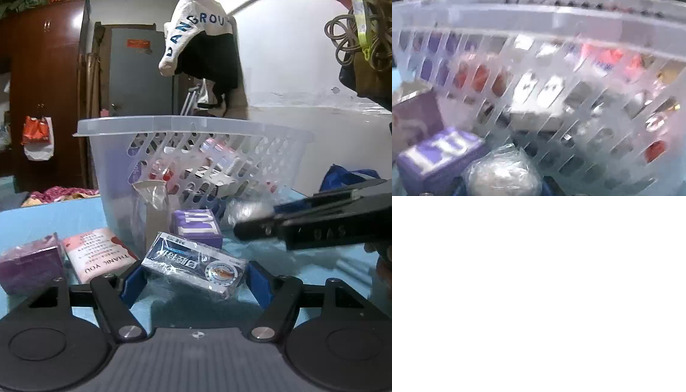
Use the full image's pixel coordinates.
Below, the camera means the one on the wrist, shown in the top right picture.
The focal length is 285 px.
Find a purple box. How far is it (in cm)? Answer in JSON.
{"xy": [438, 162], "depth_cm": 17.6}
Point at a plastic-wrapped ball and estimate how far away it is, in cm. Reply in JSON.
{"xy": [503, 185], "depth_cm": 12.4}
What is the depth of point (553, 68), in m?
0.15
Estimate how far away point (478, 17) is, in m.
0.15
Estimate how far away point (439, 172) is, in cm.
17.4
